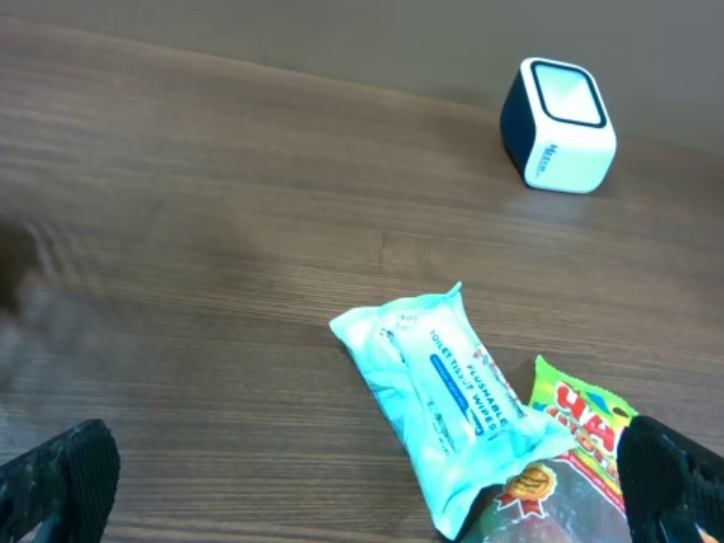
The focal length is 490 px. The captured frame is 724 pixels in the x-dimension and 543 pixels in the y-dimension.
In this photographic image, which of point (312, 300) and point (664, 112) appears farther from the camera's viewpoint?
point (664, 112)

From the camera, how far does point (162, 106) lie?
45.9cm

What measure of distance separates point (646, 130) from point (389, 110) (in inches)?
14.02

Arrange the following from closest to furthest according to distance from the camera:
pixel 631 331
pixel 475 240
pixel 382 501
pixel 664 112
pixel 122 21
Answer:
pixel 382 501 → pixel 631 331 → pixel 475 240 → pixel 122 21 → pixel 664 112

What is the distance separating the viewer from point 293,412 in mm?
257

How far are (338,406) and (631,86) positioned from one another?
0.564 metres

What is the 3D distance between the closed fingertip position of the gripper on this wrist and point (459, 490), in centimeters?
14.1

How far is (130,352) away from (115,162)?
0.188m

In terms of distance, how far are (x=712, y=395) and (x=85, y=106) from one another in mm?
547

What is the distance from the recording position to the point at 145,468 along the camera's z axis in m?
0.222

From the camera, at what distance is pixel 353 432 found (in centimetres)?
25.5

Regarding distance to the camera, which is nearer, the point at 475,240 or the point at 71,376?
the point at 71,376

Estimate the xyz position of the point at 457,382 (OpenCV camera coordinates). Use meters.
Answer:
(0.046, 0.054, 0.236)

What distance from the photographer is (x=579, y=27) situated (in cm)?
54.7

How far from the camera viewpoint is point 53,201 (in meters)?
0.338

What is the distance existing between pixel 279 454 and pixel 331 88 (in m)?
0.439

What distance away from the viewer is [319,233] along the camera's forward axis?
0.369 metres

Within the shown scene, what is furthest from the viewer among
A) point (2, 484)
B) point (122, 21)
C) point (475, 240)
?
point (122, 21)

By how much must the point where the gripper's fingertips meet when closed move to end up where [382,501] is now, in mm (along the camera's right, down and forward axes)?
(9, 76, 137)

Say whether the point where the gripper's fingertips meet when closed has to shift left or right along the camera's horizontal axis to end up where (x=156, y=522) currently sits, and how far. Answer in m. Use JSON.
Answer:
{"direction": "left", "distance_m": 0.088}

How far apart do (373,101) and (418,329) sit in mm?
371

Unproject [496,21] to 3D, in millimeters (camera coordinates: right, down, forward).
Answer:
(151, -279, 542)

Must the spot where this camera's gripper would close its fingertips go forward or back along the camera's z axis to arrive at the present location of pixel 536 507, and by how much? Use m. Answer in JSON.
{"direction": "forward", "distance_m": 0.117}

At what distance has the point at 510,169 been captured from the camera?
0.503m

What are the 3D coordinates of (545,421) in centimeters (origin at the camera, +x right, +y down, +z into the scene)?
(8.7, 7.1, 22.8)

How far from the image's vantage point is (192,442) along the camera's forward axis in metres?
0.235

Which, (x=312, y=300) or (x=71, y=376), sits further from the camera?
(x=312, y=300)
